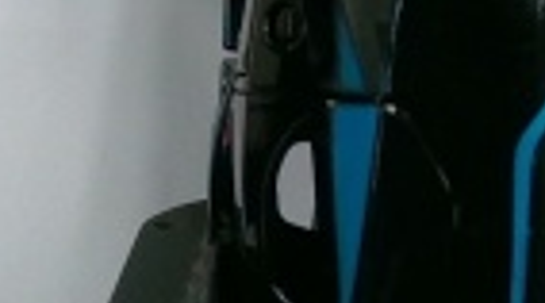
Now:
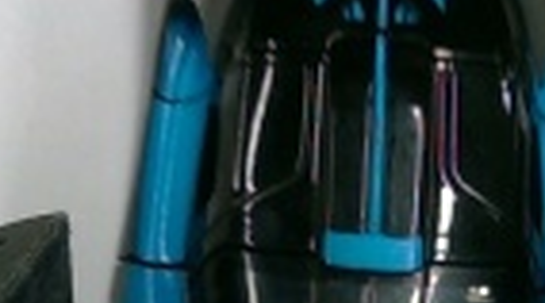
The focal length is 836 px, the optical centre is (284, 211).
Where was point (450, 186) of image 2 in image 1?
out of view
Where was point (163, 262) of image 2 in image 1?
hidden
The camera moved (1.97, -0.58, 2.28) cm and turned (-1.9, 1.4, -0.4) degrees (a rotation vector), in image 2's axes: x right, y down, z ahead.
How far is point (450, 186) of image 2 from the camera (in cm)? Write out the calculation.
In image 1: out of view, so can't triangulate
Estimated depth ≈ 10.5 cm
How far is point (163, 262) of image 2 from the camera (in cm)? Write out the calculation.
In image 1: hidden, so can't triangulate
Estimated depth ≈ 10.9 cm
